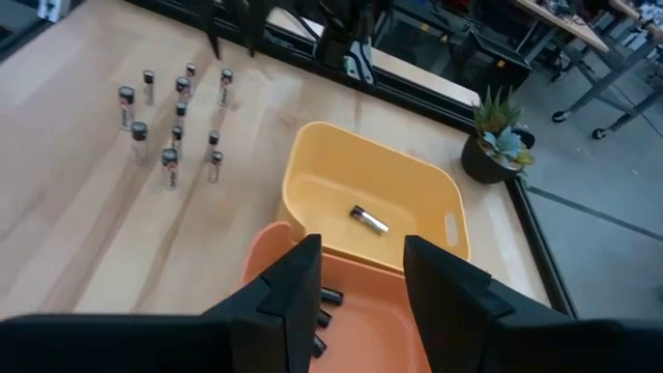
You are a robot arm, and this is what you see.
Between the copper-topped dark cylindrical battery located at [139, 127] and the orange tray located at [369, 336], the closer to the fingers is the orange tray.
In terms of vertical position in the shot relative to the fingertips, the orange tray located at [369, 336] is further down.
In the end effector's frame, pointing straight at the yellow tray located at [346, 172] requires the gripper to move down.
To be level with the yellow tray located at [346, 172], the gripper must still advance 29.5 centimeters.
